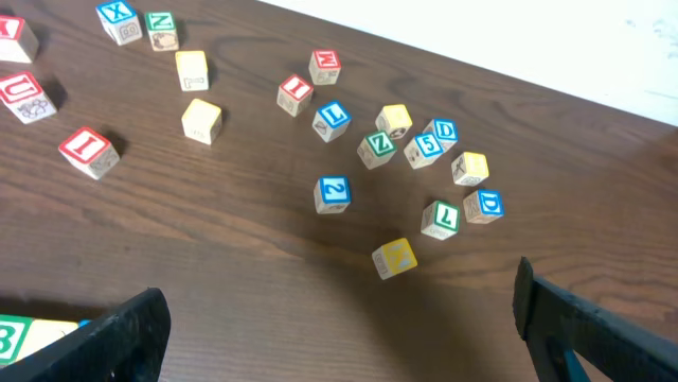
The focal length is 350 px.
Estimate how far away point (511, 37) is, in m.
0.499
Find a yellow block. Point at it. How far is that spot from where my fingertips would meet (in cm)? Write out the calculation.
Where the fingertips would meet: pixel (335, 315), depth: about 9.5 cm
Yellow block: pixel (394, 257), depth: about 34.1 cm
Ahead = object depth - fingertip depth = 34.1 - 9.5 = 24.6 cm
Right of the fingertips: about 5.8 cm
Down from the fingertips: about 3.2 cm
Distance = sqrt(ahead^2 + right^2 + down^2) = sqrt(24.6^2 + 5.8^2 + 3.2^2) = 25.5 cm
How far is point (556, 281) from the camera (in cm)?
41.7
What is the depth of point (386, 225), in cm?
38.7
